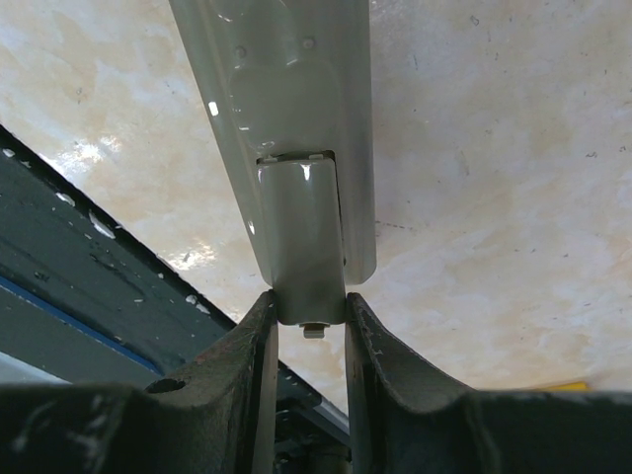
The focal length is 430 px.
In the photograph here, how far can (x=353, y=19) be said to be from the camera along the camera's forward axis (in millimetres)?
105

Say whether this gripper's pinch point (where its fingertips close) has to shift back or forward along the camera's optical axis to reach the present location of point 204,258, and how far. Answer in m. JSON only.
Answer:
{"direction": "forward", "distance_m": 0.047}

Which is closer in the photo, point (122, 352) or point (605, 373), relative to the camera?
point (122, 352)

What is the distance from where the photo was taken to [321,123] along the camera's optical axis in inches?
4.55

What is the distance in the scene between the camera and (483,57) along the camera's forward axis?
0.132 meters

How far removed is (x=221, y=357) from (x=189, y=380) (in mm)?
15

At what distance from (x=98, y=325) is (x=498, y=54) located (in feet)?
0.732

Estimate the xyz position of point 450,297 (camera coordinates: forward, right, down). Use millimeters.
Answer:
(226, 72, 32)

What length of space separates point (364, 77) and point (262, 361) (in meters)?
0.078

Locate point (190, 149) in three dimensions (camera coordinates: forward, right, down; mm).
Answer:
(154, -45, -31)

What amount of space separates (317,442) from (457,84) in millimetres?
307

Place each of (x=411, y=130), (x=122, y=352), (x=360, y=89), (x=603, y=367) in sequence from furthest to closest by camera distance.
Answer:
(x=603, y=367) > (x=122, y=352) > (x=411, y=130) > (x=360, y=89)

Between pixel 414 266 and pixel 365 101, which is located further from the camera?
pixel 414 266

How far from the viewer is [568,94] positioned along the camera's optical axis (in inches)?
5.56

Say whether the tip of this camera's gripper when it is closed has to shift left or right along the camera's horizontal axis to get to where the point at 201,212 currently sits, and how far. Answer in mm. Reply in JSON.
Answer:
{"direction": "left", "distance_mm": 46}

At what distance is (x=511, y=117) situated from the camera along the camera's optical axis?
5.80 inches

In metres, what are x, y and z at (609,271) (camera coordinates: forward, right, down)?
(0.213, 0.151, 0.017)

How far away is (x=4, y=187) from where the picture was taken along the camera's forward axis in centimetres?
16.1

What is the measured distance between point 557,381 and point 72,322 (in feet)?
1.061

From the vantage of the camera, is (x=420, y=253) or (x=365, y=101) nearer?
(x=365, y=101)

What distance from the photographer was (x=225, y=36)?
0.339 ft

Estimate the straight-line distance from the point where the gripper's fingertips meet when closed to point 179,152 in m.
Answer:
0.071

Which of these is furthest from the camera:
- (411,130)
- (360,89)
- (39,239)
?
(39,239)

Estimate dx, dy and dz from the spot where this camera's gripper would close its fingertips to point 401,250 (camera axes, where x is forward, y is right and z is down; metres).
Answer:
(0.047, 0.040, -0.015)

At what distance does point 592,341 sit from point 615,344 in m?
0.019

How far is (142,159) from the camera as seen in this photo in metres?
0.156

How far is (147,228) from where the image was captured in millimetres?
182
